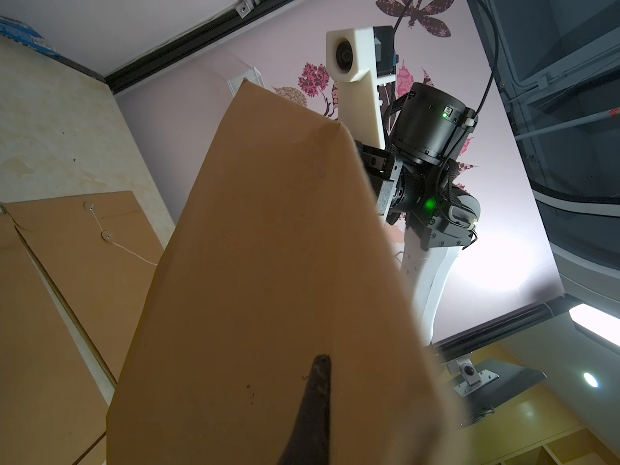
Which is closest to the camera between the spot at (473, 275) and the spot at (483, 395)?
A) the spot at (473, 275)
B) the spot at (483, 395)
B
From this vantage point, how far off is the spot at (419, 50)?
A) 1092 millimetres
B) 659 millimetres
B
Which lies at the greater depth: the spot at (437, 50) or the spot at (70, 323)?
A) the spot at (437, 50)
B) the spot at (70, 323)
A
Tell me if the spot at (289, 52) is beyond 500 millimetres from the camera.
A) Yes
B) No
A
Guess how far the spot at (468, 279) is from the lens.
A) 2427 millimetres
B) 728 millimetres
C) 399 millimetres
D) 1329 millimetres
B
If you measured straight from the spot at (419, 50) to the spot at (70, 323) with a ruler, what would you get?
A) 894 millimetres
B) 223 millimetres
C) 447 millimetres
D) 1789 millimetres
A
